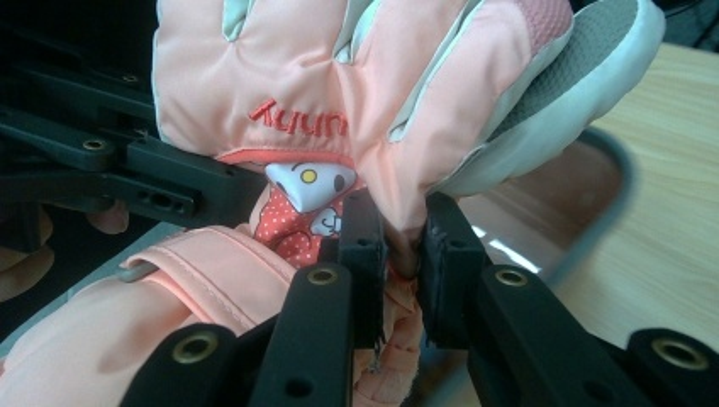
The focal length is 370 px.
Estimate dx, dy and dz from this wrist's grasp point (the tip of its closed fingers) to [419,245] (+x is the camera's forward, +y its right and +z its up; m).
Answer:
(-0.019, 0.007, -0.004)

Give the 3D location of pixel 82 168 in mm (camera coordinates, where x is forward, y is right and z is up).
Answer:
(112, -85, 11)

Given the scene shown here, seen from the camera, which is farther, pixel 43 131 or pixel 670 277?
pixel 670 277

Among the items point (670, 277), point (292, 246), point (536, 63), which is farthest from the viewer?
point (670, 277)

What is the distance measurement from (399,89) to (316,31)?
0.03 metres

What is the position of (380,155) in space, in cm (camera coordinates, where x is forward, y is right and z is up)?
(9.3, 0.5, 1.2)

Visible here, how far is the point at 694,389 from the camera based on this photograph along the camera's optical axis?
1.91 inches

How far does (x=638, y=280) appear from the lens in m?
0.23

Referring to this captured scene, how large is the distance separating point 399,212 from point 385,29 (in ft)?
0.14

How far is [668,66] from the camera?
311 millimetres

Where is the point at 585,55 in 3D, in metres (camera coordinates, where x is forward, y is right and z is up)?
(0.080, 0.050, 0.033)

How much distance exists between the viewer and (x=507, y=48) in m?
0.07

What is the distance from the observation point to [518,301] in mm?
62

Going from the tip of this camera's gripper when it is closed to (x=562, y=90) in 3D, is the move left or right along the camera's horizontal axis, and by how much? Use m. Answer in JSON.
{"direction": "right", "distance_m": 0.036}

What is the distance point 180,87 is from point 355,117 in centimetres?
4.6

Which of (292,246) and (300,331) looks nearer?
(300,331)

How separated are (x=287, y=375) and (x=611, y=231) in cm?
27.6

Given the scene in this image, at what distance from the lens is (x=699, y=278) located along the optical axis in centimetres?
22.0

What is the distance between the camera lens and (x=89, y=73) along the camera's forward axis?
140 mm

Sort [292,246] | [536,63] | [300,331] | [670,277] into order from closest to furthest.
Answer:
[300,331], [536,63], [292,246], [670,277]

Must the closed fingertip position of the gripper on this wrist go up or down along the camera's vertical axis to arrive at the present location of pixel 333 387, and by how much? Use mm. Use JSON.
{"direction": "down", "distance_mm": 16}

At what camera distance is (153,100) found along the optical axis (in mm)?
138

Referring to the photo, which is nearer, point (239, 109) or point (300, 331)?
point (300, 331)

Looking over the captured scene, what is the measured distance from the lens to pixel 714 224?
23.3 cm

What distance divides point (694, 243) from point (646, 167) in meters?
0.06

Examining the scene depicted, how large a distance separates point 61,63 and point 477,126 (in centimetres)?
15.6

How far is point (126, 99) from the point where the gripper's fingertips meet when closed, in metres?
0.11
